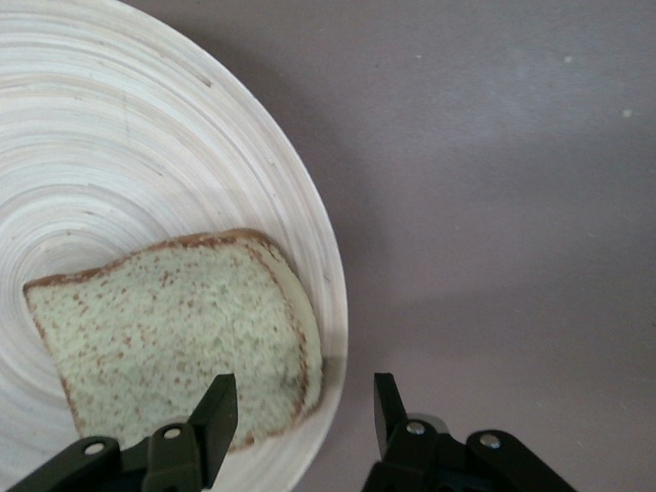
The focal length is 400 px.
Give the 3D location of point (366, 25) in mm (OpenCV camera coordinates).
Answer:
(18, -113, 201)

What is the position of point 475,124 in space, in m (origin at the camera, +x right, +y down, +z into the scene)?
(0.076, -0.064, 0.207)

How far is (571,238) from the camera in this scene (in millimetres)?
215

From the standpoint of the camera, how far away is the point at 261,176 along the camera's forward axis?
18.2 centimetres

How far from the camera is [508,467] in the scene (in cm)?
9.4

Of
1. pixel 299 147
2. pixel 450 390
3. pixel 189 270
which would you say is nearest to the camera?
pixel 189 270

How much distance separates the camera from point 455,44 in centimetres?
20.1

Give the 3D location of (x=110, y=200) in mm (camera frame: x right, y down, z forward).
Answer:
(-116, -25, 208)

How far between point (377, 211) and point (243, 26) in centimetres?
11.8

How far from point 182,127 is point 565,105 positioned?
0.632 ft

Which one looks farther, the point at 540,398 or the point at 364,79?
the point at 540,398

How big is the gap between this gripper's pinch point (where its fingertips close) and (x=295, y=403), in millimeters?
31

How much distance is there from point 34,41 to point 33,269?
0.374 ft

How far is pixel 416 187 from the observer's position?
0.699 ft

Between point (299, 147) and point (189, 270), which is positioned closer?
point (189, 270)

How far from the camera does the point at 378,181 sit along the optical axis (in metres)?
0.213

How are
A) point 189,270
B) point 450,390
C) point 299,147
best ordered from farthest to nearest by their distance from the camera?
point 450,390
point 299,147
point 189,270

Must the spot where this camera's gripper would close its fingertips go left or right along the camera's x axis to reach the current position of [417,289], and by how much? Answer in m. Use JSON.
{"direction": "right", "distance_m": 0.060}

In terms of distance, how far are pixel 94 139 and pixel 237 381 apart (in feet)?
0.457

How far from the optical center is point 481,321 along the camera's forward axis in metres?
0.224

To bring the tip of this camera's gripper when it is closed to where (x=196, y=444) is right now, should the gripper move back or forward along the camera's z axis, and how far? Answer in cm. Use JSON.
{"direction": "back", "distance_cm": 5.2}

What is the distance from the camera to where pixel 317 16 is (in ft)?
0.658

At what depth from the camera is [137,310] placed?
19.0cm

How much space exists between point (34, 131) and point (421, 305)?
219mm

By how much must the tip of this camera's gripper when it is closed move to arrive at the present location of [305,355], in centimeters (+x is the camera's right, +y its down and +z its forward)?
(-0.1, -0.9, 2.3)

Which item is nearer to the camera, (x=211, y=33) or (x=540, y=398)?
(x=211, y=33)

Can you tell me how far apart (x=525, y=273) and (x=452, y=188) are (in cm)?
6.3
